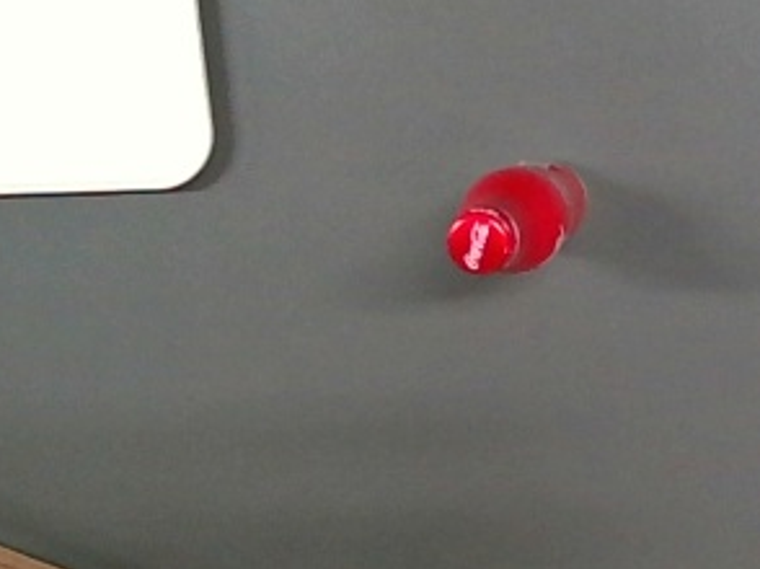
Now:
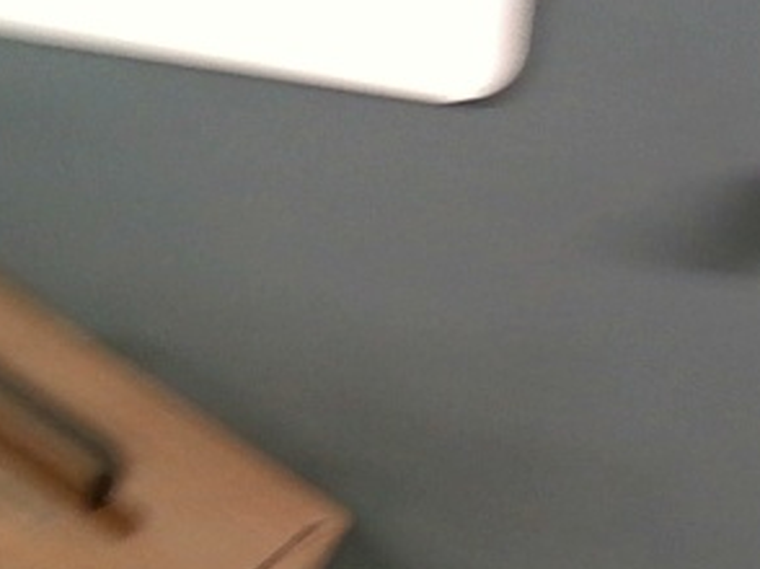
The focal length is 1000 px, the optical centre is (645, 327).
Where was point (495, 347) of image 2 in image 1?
[260, 417]
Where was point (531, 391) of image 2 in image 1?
[305, 452]
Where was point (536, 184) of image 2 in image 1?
[260, 253]
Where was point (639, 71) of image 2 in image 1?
[330, 125]
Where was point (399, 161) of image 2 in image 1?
[125, 258]
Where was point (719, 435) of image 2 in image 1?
[492, 455]
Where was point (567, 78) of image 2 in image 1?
[264, 147]
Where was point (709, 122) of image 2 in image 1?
[407, 161]
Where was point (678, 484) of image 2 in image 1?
[466, 511]
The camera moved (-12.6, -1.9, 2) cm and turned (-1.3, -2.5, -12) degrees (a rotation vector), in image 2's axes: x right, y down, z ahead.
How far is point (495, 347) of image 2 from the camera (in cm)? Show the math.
Same point in image 1: (260, 417)
Lens distortion: small
With the camera's turn undone = (260, 417) rotated by (1.3, 2.5, 12) degrees = (302, 317)
Shift in x = 302 - 495 = -193 px
Pixels from centre = 302 - 645 = -343 px
Depth = (focal length * move right - pixels from centre * move ahead) / shift = (1000 * (-12.6) - (-343) * 2) / (-193) = (-12600 - (-686)) / (-193) = -11914 / (-193) = 61.7 cm
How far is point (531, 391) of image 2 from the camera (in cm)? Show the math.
Same point in image 1: (305, 452)
Lens distortion: small
With the camera's turn undone = (305, 452) rotated by (1.3, 2.5, 12) degrees = (337, 360)
Shift in x = 337 - 531 = -194 px
Pixels from centre = 337 - 645 = -308 px
Depth = (focal length * move right - pixels from centre * move ahead) / shift = (1000 * (-12.6) - (-308) * 2) / (-194) = (-12600 - (-616)) / (-194) = -11984 / (-194) = 61.8 cm
